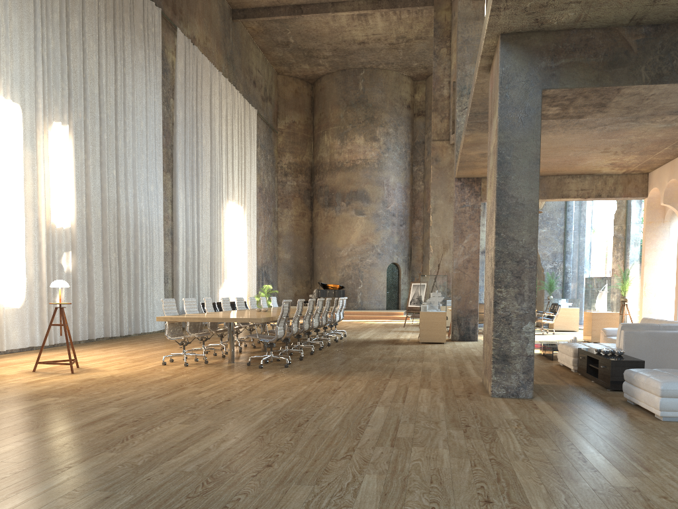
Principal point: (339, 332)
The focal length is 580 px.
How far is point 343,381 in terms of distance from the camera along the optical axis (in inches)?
293

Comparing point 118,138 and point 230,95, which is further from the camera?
point 230,95

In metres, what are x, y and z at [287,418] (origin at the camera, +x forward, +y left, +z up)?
(5.22, 0.46, -0.76)

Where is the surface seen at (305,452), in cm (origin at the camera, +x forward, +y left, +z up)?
(410, 24, -84)

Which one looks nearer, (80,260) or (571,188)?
(80,260)

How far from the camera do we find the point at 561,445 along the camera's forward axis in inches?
171

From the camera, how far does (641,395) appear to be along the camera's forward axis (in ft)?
18.5

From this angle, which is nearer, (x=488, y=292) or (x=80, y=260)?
(x=488, y=292)

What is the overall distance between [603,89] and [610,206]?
14691mm

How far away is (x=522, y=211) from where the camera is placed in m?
6.19

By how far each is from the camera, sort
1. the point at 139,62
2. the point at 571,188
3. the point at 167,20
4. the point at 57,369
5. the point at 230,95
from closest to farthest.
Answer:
the point at 57,369 < the point at 571,188 < the point at 139,62 < the point at 167,20 < the point at 230,95

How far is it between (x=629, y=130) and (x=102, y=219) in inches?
422

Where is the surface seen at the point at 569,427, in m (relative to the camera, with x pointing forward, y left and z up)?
(4.96, -1.97, -0.80)

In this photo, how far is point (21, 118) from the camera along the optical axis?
1040cm

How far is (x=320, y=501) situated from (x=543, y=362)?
737 cm

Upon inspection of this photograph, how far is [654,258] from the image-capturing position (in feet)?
43.3

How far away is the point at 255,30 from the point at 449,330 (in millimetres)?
15914

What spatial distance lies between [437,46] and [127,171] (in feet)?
40.1

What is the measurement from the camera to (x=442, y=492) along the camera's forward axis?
10.9 ft

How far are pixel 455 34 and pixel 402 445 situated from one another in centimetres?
1933

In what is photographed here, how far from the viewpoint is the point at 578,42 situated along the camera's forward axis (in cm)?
599

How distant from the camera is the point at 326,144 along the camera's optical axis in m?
28.0

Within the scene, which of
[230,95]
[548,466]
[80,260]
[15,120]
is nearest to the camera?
[548,466]
